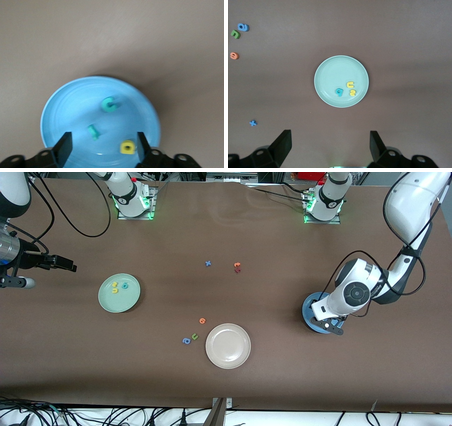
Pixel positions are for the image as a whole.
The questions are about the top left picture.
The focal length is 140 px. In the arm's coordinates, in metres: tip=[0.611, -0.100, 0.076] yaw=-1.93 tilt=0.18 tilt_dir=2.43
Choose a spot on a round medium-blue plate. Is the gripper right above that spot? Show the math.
Round medium-blue plate: pixel (63, 105)
Spot straight below the gripper: (109, 111)
Gap right in the picture: about -0.080 m
Gap up in the picture: about 0.009 m
Picture right, in the arm's axes = (cos(yaw), sin(yaw)) = (cos(-1.93), sin(-1.93)) = (-0.352, -0.936)
Picture up, in the arm's axes = (-sin(yaw), cos(yaw)) = (0.936, -0.352)
Move = gap right * picture right + gap up * picture up = -0.080 * (-0.352, -0.936) + 0.009 * (0.936, -0.352) = (0.037, 0.072) m
Target = tip + move = (0.611, -0.100) + (0.037, 0.072) = (0.648, -0.028) m
Distance to move = sqrt(0.037^2 + 0.072^2) = 0.081 m
Lined up (within 0.02 m)? 0.081 >= 0.02, so no
